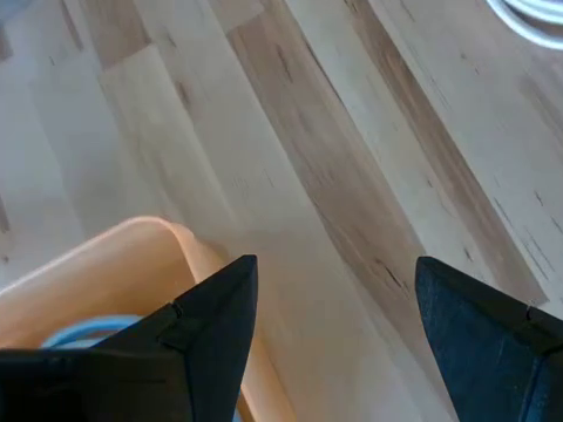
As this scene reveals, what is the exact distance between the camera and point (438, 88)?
221mm

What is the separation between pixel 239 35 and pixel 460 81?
0.464 feet

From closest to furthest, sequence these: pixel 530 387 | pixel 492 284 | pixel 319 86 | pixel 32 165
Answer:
1. pixel 530 387
2. pixel 492 284
3. pixel 319 86
4. pixel 32 165

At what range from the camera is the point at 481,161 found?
21.0 centimetres

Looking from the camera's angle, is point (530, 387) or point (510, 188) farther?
point (510, 188)

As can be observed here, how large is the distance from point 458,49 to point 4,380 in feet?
0.834

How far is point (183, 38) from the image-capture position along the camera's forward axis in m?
0.257

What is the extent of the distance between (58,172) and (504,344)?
0.899 feet

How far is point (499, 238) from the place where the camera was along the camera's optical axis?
0.665ft

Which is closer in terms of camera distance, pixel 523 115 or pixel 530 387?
pixel 530 387

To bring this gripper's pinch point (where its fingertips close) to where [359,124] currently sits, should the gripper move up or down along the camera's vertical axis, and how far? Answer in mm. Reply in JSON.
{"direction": "up", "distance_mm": 72}

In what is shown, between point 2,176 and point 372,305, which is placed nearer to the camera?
point 372,305

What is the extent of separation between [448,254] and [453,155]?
5.8 cm

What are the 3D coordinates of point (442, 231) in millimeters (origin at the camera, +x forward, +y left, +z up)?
(209, -92, -12)

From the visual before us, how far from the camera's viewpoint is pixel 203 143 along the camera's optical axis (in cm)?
24.3

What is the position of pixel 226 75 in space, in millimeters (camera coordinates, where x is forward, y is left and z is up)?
(247, 34, 87)

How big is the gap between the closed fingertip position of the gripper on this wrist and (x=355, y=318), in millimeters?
113

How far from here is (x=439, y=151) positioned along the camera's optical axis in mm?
215

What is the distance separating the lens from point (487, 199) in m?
0.207

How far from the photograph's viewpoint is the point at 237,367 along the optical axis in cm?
8.6

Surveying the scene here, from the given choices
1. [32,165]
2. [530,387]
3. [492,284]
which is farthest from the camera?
[32,165]

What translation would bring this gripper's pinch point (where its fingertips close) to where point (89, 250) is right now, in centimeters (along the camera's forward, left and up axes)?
(6.9, 10.4, 0.3)

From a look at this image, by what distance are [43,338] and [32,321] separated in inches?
1.03

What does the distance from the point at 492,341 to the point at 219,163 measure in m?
0.195

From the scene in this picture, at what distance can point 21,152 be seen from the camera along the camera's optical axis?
0.876 feet

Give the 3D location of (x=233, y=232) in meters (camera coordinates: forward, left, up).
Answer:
(0.231, 0.028, -0.013)

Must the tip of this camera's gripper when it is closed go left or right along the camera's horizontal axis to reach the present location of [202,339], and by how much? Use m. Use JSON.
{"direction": "left", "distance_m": 0.031}
